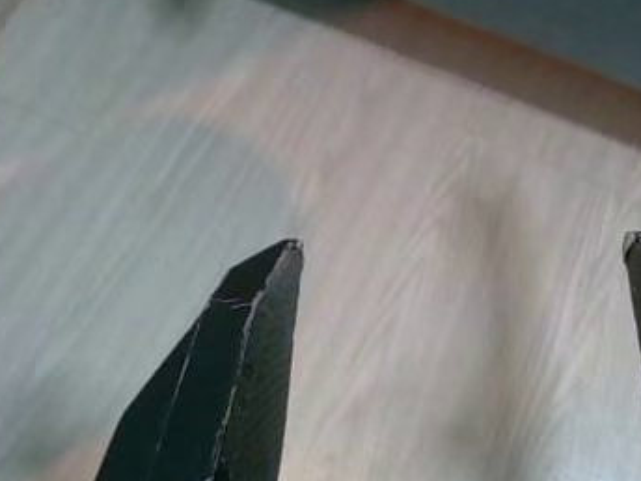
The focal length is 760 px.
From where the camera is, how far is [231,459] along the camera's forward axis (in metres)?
0.078

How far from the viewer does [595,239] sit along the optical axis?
71.9 centimetres

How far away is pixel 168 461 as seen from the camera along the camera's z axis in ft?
0.243

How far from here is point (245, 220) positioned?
2.458 feet

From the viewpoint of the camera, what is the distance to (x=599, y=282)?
702 millimetres

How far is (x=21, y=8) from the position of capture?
84.0 cm

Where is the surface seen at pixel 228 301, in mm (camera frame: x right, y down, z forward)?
(-11, 7, 93)

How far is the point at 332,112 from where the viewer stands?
2.584ft

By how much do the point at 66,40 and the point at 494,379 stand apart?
1.881ft

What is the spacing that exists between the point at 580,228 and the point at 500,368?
0.163 metres

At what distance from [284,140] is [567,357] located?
1.142ft

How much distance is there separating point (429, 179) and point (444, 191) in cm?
1.9

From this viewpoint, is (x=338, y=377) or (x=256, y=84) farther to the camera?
(x=256, y=84)

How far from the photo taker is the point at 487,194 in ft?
2.437

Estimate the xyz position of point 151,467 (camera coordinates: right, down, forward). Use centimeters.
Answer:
(-1.6, 2.1, 7.4)

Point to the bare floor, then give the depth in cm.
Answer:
(384,224), 73.9 cm

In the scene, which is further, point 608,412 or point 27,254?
point 27,254
